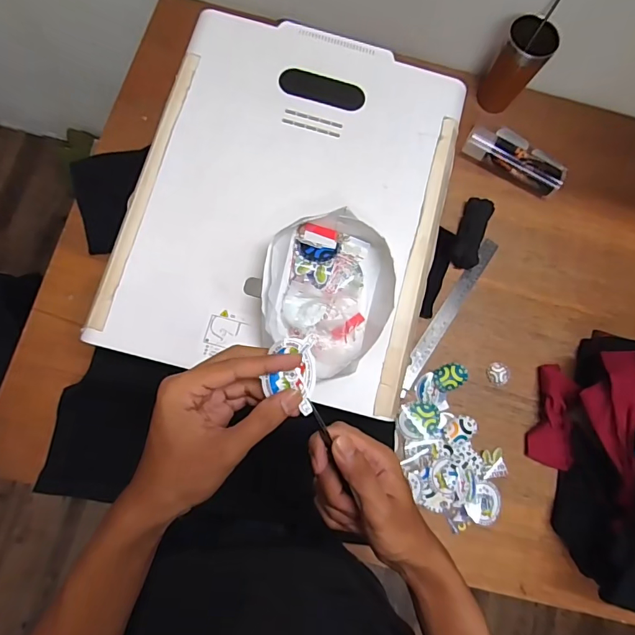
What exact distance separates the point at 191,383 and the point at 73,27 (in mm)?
1910

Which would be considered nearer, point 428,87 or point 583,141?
point 428,87

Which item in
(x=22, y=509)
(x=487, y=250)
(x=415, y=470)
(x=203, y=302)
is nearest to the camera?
(x=203, y=302)

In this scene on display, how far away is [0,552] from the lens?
4.290ft

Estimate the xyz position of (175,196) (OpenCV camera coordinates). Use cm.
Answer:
(-18.3, -15.7, 56.7)

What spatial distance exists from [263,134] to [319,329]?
0.28 meters

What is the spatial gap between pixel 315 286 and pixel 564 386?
456 mm

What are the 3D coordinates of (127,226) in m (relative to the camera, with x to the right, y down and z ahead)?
(-0.246, -0.118, 0.569)

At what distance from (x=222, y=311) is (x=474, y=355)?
43.2 centimetres

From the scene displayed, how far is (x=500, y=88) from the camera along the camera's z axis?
0.78 metres

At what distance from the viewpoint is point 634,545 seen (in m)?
0.57

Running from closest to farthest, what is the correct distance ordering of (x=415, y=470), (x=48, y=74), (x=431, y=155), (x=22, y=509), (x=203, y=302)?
(x=203, y=302) → (x=431, y=155) → (x=415, y=470) → (x=22, y=509) → (x=48, y=74)

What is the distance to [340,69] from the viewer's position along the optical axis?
24.81 inches

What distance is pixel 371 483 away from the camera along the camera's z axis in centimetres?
33.4

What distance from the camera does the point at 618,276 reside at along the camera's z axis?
30.87 inches

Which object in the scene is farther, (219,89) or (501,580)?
(501,580)

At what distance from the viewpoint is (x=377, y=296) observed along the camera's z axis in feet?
1.84

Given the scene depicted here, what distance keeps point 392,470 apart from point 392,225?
338mm

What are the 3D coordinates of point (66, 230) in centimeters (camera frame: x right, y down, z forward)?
(-40.7, -14.1, 71.3)

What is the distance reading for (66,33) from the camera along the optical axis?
1.62 metres

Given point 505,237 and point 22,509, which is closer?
point 505,237

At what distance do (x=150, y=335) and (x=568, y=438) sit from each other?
652mm

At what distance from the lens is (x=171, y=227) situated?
0.56 metres
